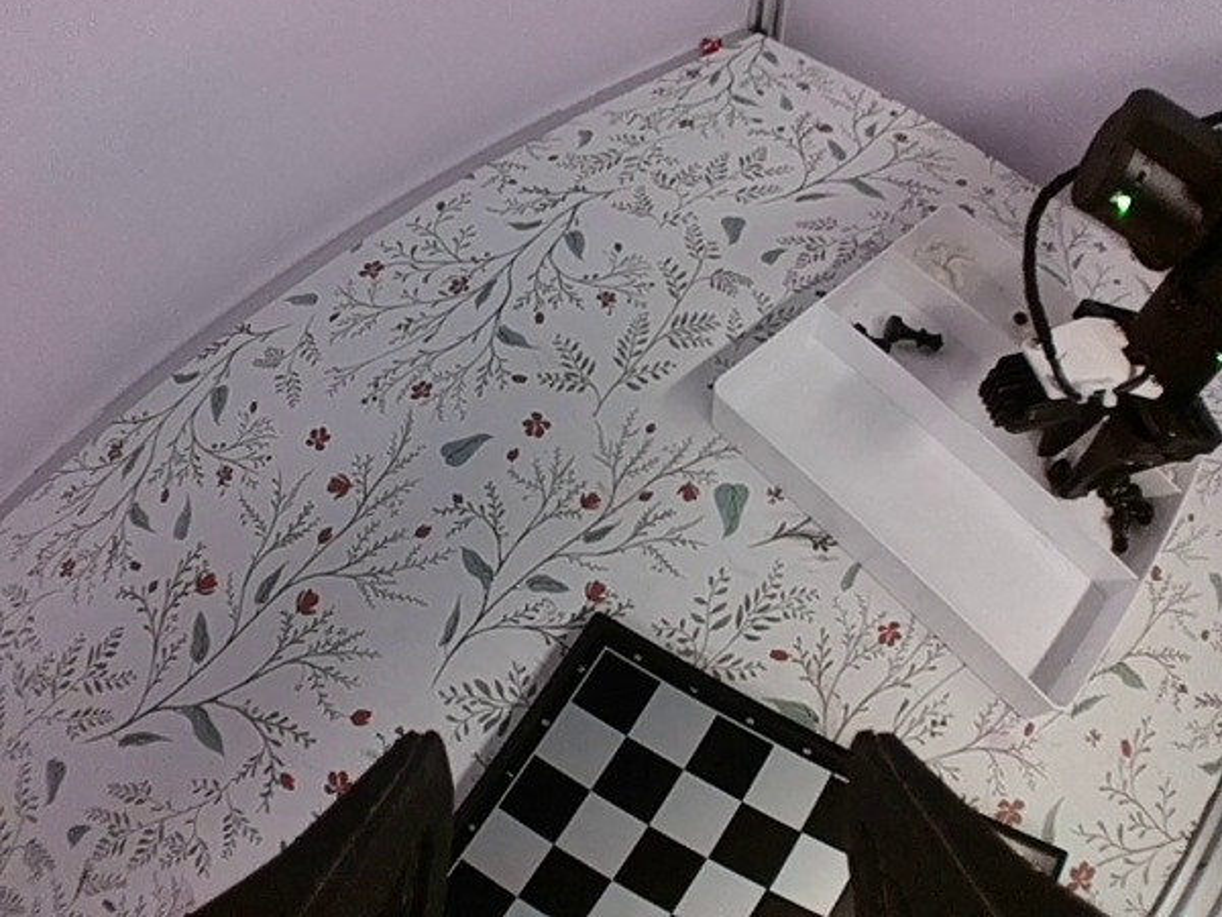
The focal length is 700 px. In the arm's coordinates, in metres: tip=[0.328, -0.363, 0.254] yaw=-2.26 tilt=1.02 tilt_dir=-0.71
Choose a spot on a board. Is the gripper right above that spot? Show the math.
Board: pixel (673, 795)
Spot straight below the gripper: (638, 802)
Gap right in the image ≈ 0.016 m
Gap up in the image ≈ 0.003 m
Image right, in the arm's axes = (cos(yaw), sin(yaw)) = (cos(-2.26), sin(-2.26)) = (-0.636, -0.772)
Image up, in the arm's axes = (-sin(yaw), cos(yaw)) = (0.772, -0.636)
Move = gap right · image right + gap up · image up = 0.016 · (-0.636, -0.772) + 0.003 · (0.772, -0.636) = (-0.008, -0.014) m
Goal = tip + move = (0.328, -0.363) + (-0.008, -0.014) = (0.320, -0.377) m
Length of the move = √((-0.008)² + (-0.014)²) = 0.016 m
Lined up (within 0.02 m)? 0.016 < 0.02, so yes
